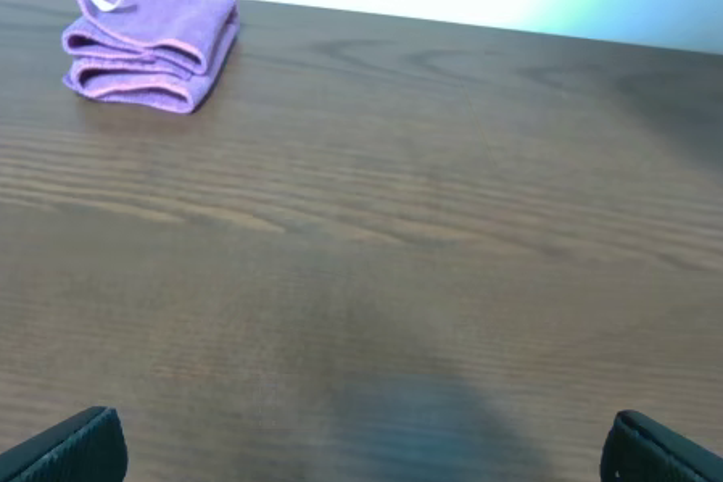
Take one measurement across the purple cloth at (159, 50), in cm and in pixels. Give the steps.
Real size ≈ 12.0 cm
Edges: (61, 39), (226, 58)
Size in the image = √((226 − 61)² + (58 − 39)²) = 166 px
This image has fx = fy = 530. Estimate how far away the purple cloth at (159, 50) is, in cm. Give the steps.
Distance from the camera = focal length × real size / size in the image = 530 × 12.0 / 166 = 38.3 cm
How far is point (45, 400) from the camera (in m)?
0.231
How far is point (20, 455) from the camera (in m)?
0.072
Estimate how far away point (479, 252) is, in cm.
32.4
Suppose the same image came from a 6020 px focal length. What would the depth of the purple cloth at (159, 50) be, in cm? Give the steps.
Distance from the camera = focal length × real size / size in the image = 6020 × 12.0 / 166 = 435.2 cm
